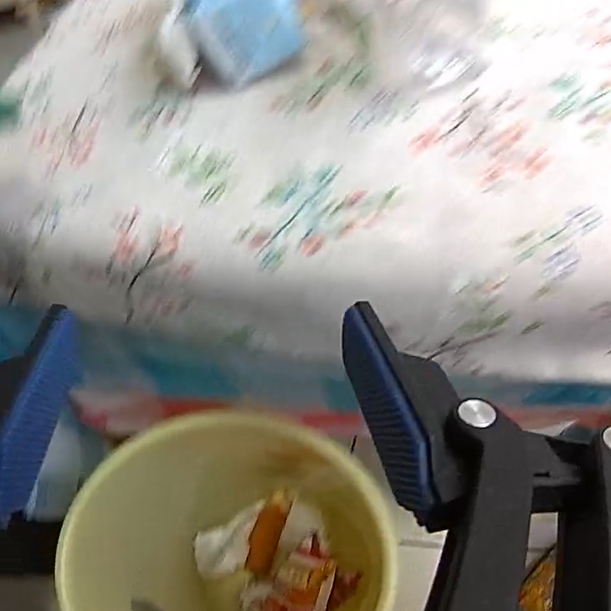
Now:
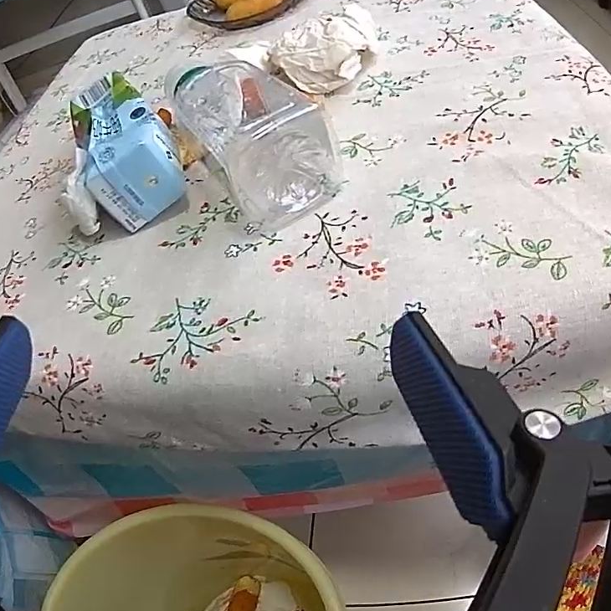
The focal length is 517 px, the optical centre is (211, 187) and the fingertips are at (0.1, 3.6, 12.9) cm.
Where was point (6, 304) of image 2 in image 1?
[73, 161]
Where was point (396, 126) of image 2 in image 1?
[539, 17]
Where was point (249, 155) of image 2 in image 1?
[388, 12]
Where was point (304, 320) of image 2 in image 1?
[455, 210]
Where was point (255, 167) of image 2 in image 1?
[394, 27]
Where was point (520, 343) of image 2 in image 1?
out of view
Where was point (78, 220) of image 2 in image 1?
[171, 68]
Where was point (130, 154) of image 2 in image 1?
out of view
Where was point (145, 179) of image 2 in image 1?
[257, 27]
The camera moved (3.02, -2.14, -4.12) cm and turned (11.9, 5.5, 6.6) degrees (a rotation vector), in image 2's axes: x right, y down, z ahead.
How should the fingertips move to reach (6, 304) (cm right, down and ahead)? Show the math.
In image 1: (73, 161)
Lens distortion: too large to triangulate
Depth ≈ 27.7 cm
Right of the camera ≈ -11.9 cm
Down from the camera ≈ 6.8 cm
Offset = (right, down, depth) - fingertips = (-11.9, 6.8, 27.7) - (0.1, 3.6, 12.9) = (-12.0, 3.2, 14.8) cm
If I closed now, would that point be between the fingertips? no
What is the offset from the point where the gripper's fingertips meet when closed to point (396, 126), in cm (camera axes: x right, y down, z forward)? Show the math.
In image 1: (539, 17)
Lens distortion: too large to triangulate
Depth ≈ 28.4 cm
Right of the camera ≈ 10.7 cm
Down from the camera ≈ -3.5 cm
Offset = (right, down, depth) - fingertips = (10.7, -3.5, 28.4) - (0.1, 3.6, 12.9) = (10.6, -7.1, 15.5) cm
If I closed now, would that point be between the fingertips? no
